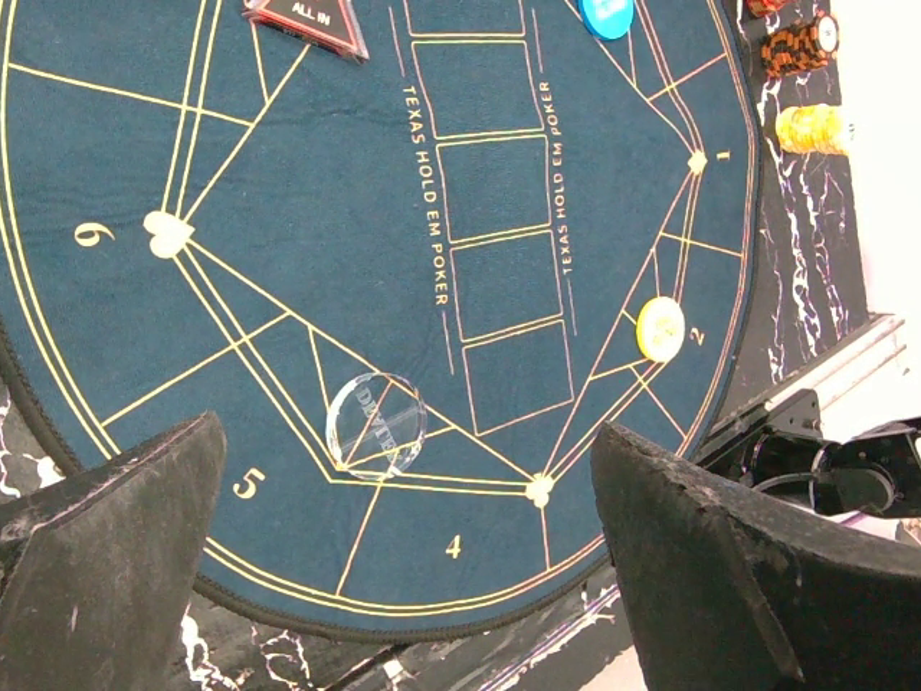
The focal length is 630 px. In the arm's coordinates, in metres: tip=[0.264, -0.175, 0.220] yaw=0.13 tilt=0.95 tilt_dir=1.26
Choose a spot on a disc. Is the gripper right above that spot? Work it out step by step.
Disc: pixel (662, 317)
Spot straight below the gripper: (206, 367)
Gap right in the picture ~ 0.346 m
Gap up in the picture ~ 0.027 m
Picture right, in the arm's axes = (cos(yaw), sin(yaw)) = (cos(0.13), sin(0.13)) = (0.992, 0.130)
Picture up, in the arm's axes = (-sin(yaw), cos(yaw)) = (-0.130, 0.992)
Move = gap right * picture right + gap up * picture up = 0.346 * (0.992, 0.130) + 0.027 * (-0.130, 0.992) = (0.340, 0.072) m
New position = tip + move = (0.264, -0.175) + (0.340, 0.072) = (0.604, -0.103) m
Distance to move = sqrt(0.340**2 + 0.072**2) = 0.348 m
Lined up (within 0.02 m)? 0.348 >= 0.02, so no
